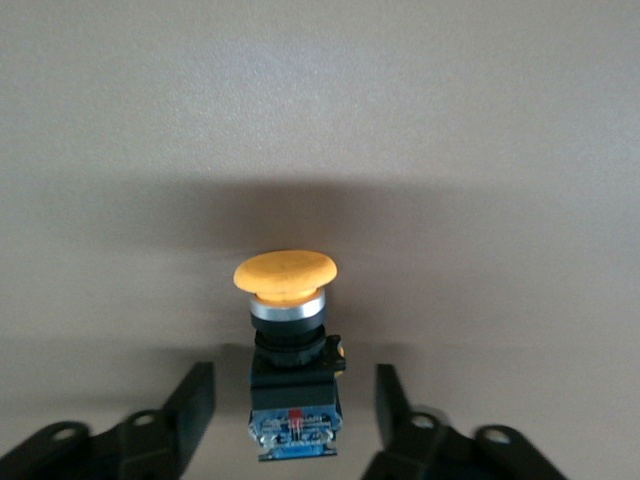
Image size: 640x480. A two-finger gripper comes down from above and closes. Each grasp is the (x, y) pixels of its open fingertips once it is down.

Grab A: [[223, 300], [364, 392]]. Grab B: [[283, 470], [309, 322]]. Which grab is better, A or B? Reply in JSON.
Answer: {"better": "A", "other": "finger_hits_object"}

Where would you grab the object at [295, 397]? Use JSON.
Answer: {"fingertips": [[226, 352], [366, 340]]}

